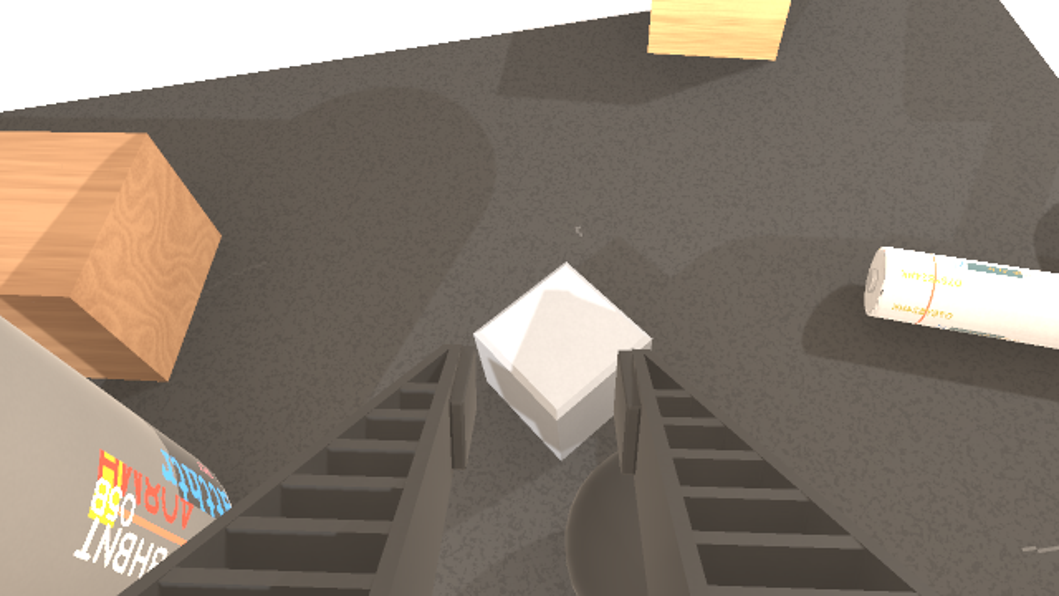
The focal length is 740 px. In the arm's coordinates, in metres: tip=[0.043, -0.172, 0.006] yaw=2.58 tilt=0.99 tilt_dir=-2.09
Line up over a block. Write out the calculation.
Block: pixel (558, 356)
Spot straight below the gripper: (557, 471)
Gap right in the picture ≈ 0.002 m
Gap up in the picture ≈ 0.016 m
Picture right, in the arm's axes = (cos(yaw), sin(yaw)) = (cos(2.58), sin(2.58)) = (-0.846, 0.533)
Picture up, in the arm's axes = (-sin(yaw), cos(yaw)) = (-0.533, -0.846)
Move = gap right × picture right + gap up × picture up = 0.002 × (-0.846, 0.533) + 0.016 × (-0.533, -0.846) = (-0.010, -0.012) m
Goal = tip + move = (0.043, -0.172) + (-0.010, -0.012) = (0.033, -0.184) m
Length of the move = √((-0.010)² + (-0.012)²) = 0.016 m
Already lined up (within 0.02 m)? 0.016 < 0.02, so yes
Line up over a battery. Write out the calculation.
Battery: pixel (965, 295)
Spot straight below the gripper: (557, 471)
Gap right in the picture ≈ 0.100 m
Gap up in the picture ≈ 0.039 m
Picture right, in the arm's axes = (cos(yaw), sin(yaw)) = (cos(2.58), sin(2.58)) = (-0.846, 0.533)
Picture up, in the arm's axes = (-sin(yaw), cos(yaw)) = (-0.533, -0.846)
Move = gap right × picture right + gap up × picture up = 0.100 × (-0.846, 0.533) + 0.039 × (-0.533, -0.846) = (-0.105, 0.020) m
Goal = tip + move = (0.043, -0.172) + (-0.105, 0.020) = (-0.062, -0.152) m
Length of the move = √((-0.105)² + 0.020²) = 0.107 m
Already lined up (within 0.02 m)? 0.107 ≥ 0.02, so no
